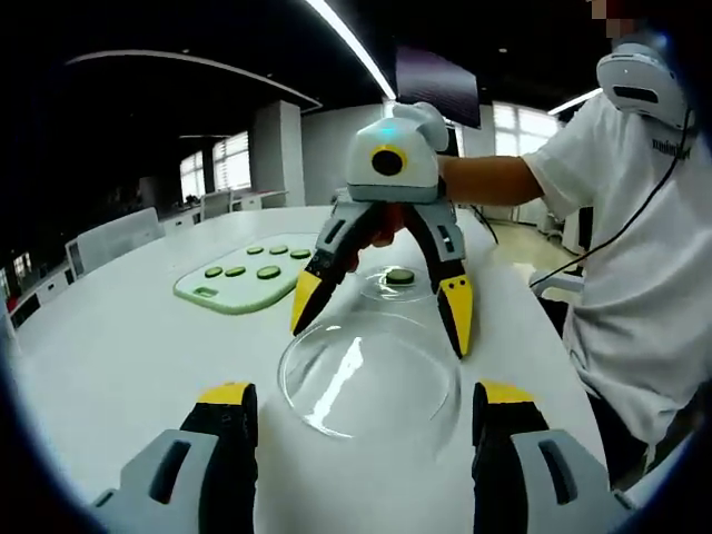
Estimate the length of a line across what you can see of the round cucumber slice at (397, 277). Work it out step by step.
Physical size: about 3.1 cm
Opposite edges: (386, 277), (414, 277)
Size in the image = 414 - 386 = 28 px
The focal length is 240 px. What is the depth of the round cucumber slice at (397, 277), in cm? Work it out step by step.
Depth = focal length * physical size / size in the image = 240 * 3.1 / 28 = 26.6 cm
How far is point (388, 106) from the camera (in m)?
3.921
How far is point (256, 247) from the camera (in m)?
0.393
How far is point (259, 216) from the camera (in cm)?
85.8
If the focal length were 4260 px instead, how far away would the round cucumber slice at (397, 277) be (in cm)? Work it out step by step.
Depth = focal length * physical size / size in the image = 4260 * 3.1 / 28 = 471.6 cm
